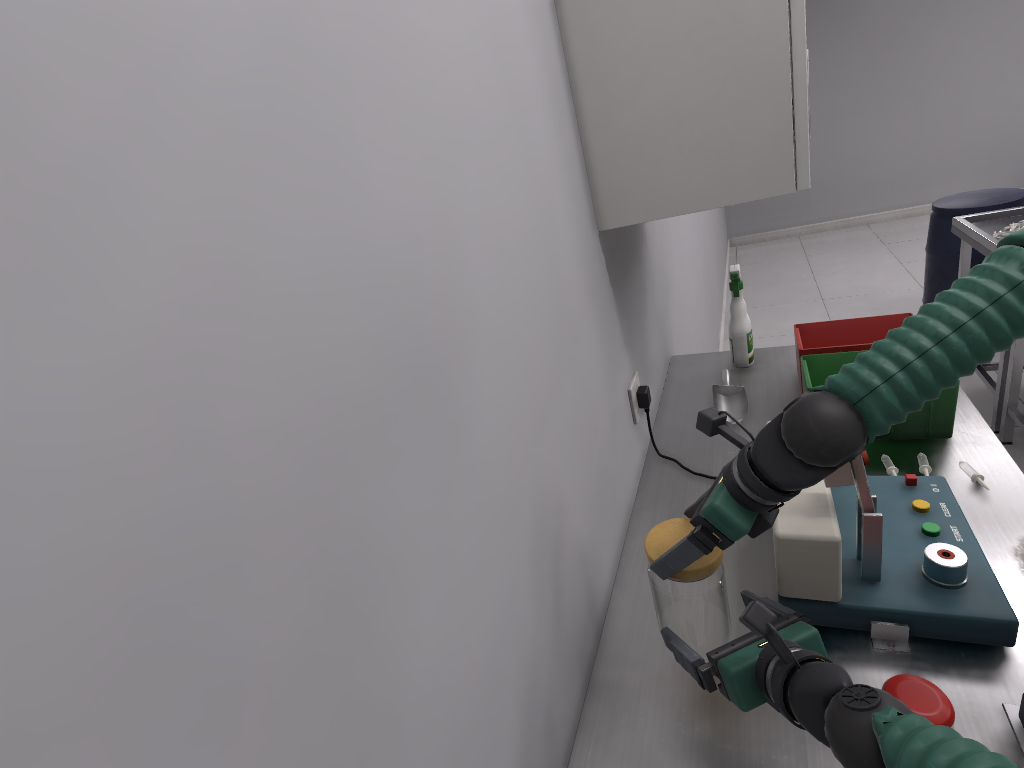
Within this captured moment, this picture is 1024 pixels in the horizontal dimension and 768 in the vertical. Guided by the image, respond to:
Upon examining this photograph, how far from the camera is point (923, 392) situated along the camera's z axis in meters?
0.46

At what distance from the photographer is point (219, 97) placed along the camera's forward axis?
277 mm

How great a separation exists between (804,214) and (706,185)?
552.2cm

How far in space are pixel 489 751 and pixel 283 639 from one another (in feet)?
0.96

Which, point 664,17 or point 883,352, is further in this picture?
point 664,17

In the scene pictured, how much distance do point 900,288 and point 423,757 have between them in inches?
176.79

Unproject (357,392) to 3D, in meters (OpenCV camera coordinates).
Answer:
(-0.105, 0.006, 0.357)

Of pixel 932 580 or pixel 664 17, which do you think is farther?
pixel 664 17

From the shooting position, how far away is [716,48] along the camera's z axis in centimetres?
75.1

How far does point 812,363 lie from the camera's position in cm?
113.3

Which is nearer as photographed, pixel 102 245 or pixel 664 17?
pixel 102 245

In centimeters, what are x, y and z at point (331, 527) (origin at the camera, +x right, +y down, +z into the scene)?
(-11.3, 9.0, 32.8)

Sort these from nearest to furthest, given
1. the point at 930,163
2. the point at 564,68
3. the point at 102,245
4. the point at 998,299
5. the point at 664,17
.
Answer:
the point at 102,245 → the point at 998,299 → the point at 664,17 → the point at 564,68 → the point at 930,163

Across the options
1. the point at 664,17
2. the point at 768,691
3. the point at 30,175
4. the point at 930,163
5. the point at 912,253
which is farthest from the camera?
the point at 930,163

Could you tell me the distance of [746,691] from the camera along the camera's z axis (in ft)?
1.76

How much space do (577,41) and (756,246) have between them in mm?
5473

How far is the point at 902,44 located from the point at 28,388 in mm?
6379

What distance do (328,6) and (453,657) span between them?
1.633 ft

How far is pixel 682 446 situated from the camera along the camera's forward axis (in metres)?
1.17

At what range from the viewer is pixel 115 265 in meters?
0.23

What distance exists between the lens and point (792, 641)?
1.805ft

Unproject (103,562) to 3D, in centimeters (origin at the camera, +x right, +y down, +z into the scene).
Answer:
(-16.8, 7.3, 21.5)

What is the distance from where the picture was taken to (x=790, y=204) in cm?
543.1
